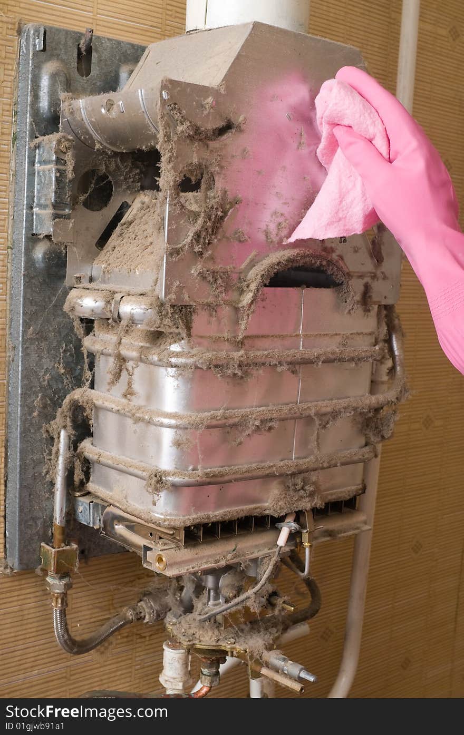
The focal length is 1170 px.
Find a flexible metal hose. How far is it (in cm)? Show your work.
Pixel: (94, 636)
Edges: (56, 638), (142, 616)
Size in the image = sqrt((142 - 56)**2 + (638 - 616)**2) = 89 px
Physical size ~ 9.3 cm
Distance = focal length * physical size / size in the image = 1170 * 9.3 / 89 = 122.3 cm
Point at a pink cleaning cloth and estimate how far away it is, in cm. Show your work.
Pixel: (342, 176)
Edges: (335, 236), (349, 85)
Size in the image = sqrt((349 - 335)**2 + (236 - 85)**2) = 152 px
Physical size ~ 13.6 cm
Distance = focal length * physical size / size in the image = 1170 * 13.6 / 152 = 104.7 cm
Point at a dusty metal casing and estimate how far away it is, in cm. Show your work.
Pixel: (46, 271)
Edges: (24, 568), (61, 28)
Size in the image = sqrt((61 - 24)**2 + (568 - 28)**2) = 541 px
Physical size ~ 54.3 cm
Distance = focal length * physical size / size in the image = 1170 * 54.3 / 541 = 117.4 cm
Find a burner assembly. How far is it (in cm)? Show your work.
Pixel: (203, 341)
Edges: (177, 37), (254, 675)
Size in the image = sqrt((254 - 177)**2 + (675 - 37)**2) = 643 px
Physical size ~ 60.7 cm
Distance = focal length * physical size / size in the image = 1170 * 60.7 / 643 = 110.4 cm
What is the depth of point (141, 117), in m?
1.058
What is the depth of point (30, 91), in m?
1.145
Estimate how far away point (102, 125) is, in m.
1.109
